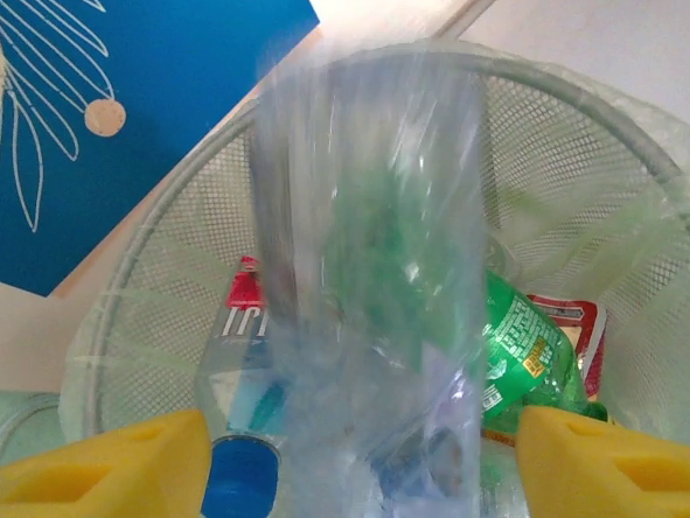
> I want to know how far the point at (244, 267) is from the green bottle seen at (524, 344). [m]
Approximately 0.161m
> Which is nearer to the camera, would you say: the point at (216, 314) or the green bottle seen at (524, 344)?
The green bottle seen at (524, 344)
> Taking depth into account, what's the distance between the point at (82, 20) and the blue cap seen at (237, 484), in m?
Approximately 0.374m
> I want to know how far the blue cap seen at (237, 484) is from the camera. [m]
Approximately 0.178m
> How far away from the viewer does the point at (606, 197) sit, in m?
Approximately 0.199m
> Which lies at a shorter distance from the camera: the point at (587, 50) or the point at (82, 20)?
The point at (82, 20)
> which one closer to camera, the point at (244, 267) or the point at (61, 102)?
The point at (244, 267)
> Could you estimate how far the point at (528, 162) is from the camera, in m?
Approximately 0.229m
